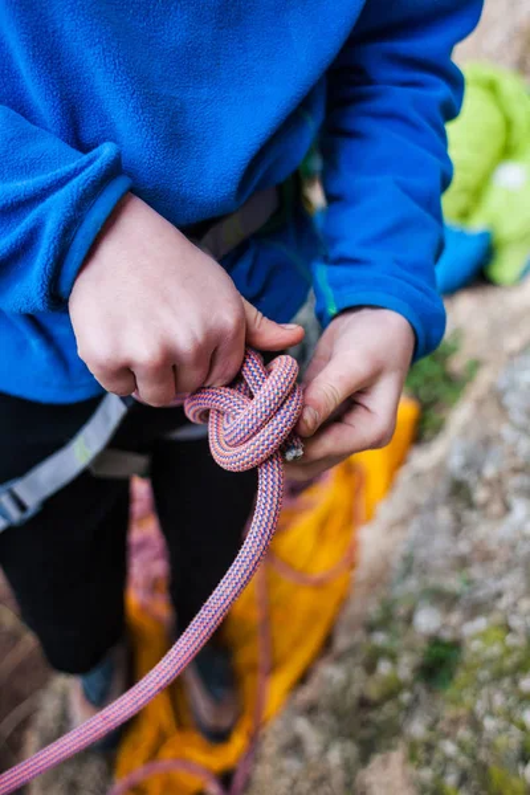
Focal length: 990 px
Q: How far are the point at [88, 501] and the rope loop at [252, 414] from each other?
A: Measured point to point, the point at [88, 501] and the rope loop at [252, 414] are 259 millimeters apart.
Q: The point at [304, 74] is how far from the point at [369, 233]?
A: The vector from the point at [369, 233] to the point at [304, 74] has a length of 110 millimeters.
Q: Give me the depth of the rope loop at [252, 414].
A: The rope loop at [252, 414] appears at a camera distance of 552 millimeters.
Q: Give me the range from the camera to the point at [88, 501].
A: As far as I can tell, the point at [88, 501] is 764 millimeters from the camera.
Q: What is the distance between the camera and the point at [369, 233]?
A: The point at [369, 233] has a depth from the camera of 645 millimeters.
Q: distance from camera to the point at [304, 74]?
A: The camera sees the point at [304, 74] at a depth of 595 millimeters.
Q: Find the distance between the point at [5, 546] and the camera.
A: The depth at the point at [5, 546] is 748 millimeters.
